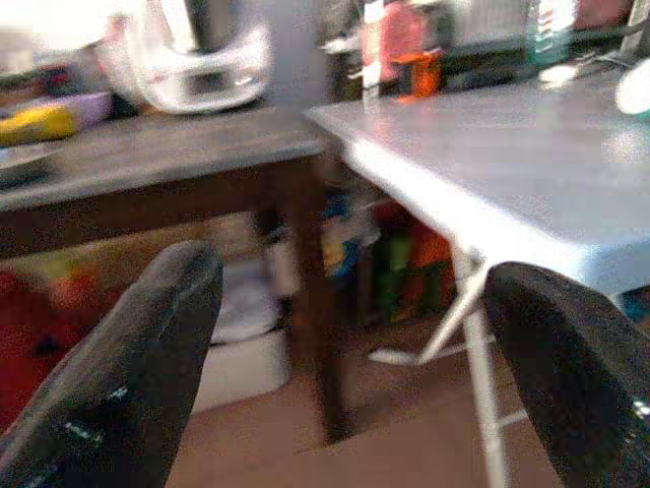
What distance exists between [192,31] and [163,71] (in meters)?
0.108

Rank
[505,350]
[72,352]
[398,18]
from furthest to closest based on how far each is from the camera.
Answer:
[398,18] > [505,350] > [72,352]

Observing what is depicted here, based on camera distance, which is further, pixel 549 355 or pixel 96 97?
pixel 96 97

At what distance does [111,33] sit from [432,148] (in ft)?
3.060

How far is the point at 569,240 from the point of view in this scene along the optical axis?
0.277 meters

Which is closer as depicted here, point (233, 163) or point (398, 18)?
point (233, 163)

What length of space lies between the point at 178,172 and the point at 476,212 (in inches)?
16.17

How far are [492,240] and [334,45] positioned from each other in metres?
0.821

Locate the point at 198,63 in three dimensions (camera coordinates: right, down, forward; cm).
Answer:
(-28.8, -40.0, 90.2)

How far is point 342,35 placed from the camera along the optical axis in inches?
38.75

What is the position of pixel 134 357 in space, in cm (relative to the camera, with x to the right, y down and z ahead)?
(-2.9, 1.7, 6.1)

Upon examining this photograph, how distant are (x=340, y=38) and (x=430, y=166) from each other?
0.662 metres

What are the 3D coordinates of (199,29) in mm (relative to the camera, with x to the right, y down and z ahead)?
(-281, -465, 884)

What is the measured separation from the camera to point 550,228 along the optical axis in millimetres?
296

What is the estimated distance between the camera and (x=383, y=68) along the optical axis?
0.866 metres

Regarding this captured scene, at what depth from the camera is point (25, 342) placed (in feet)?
2.733

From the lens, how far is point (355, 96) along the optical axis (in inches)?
39.86

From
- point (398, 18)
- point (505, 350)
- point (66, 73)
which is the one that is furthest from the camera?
point (66, 73)

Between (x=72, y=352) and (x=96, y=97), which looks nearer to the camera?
(x=72, y=352)

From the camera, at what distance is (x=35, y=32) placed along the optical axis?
3.318 ft

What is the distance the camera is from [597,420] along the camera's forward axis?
0.211 feet

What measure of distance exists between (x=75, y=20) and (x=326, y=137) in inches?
31.30

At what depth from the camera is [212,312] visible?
94mm
